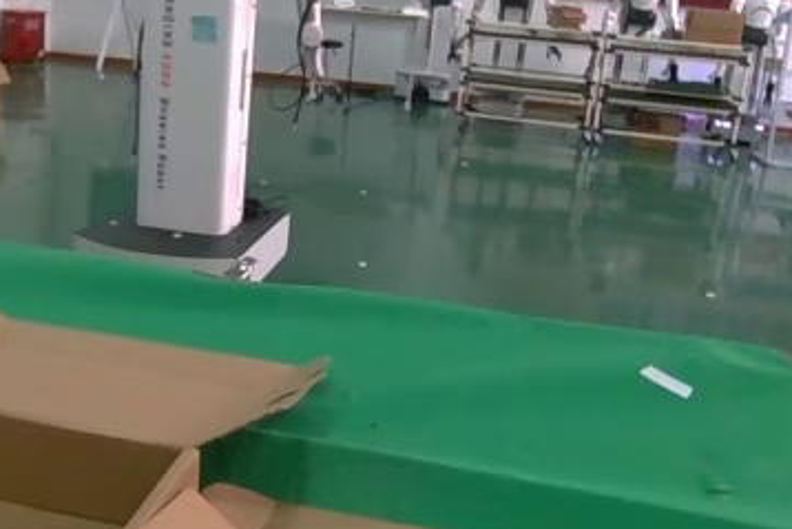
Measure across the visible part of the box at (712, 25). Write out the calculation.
Actual span: about 34.3 cm
Endpoints: (687, 22), (742, 30)
Span in the image = sqrt((742 - 687)^2 + (30 - 22)^2) = 56 px
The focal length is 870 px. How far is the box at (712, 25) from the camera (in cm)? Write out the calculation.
Distance = focal length * actual span / span in the image = 870 * 34.3 / 56 = 532.9 cm
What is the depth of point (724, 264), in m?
3.654
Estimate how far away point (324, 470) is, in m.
0.509
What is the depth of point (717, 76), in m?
5.683
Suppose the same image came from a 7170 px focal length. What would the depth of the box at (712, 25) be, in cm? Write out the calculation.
Distance = focal length * actual span / span in the image = 7170 * 34.3 / 56 = 4391.6 cm
